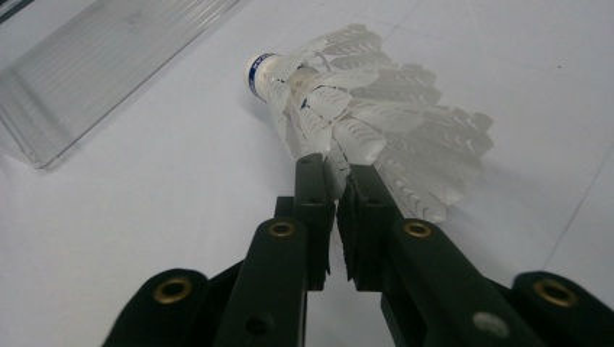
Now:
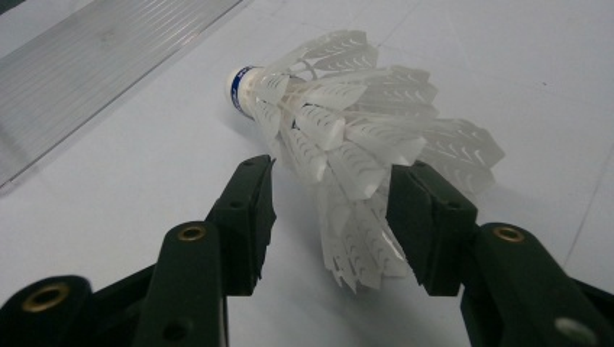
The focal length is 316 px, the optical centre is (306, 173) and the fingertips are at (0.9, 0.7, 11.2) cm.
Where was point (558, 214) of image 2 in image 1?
[556, 196]
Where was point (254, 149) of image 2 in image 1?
[268, 131]
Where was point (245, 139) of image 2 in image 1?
[261, 122]
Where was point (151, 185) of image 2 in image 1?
[181, 163]
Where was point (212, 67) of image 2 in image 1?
[233, 49]
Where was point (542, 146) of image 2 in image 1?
[547, 131]
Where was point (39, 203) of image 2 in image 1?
[84, 177]
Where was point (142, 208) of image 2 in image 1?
[174, 183]
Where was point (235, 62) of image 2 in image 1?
[255, 46]
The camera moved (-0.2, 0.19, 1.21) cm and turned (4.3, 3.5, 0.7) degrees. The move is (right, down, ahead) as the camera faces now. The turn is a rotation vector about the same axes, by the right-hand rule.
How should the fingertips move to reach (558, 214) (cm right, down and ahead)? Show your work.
Match in image 1: (556, 196)
Lens distortion: small
Without the rotation = (556, 196) rotated by (-4.3, -3.5, -0.7) degrees = (528, 216)
Shift in x = 528 - 558 = -30 px
Pixels from centre = 528 - 306 = 222 px
Depth = (focal length * move right - pixels from centre * move ahead) / shift = (316 * (-0.2) - 222 * 1.21) / (-30) = (-63.2 - 268.62) / (-30) = -331.82 / (-30) = 11.1 cm
Right of the camera ≈ 9.0 cm
Down from the camera ≈ 1.5 cm
Offset = (right, down, depth) - fingertips = (9.0, 1.5, 11.1) - (0.9, 0.7, 11.2) = (8.1, 0.8, -0.1) cm
Would closing now pinch that exact spot? no
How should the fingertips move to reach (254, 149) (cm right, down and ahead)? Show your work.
Match in image 1: (268, 131)
Lens distortion: small
Without the rotation = (268, 131) rotated by (-4.3, -3.5, -0.7) degrees = (248, 155)
Shift in x = 248 - 254 = -6 px, too small to triangulate
Depth by eye ≈ 16.3 cm
Right of the camera = (x - centre x) * depth / focal length = (254 - 306) * 16.3 / 316 = -2.7 cm
Down from the camera = (y - centre y) * depth / focal length = (149 - 173) * 16.3 / 316 = -1.2 cm
Offset = (right, down, depth) - fingertips = (-2.7, -1.2, 16.3) - (0.9, 0.7, 11.2) = (-3.6, -1.9, 5.1) cm
Would closing now pinch that exact spot? no
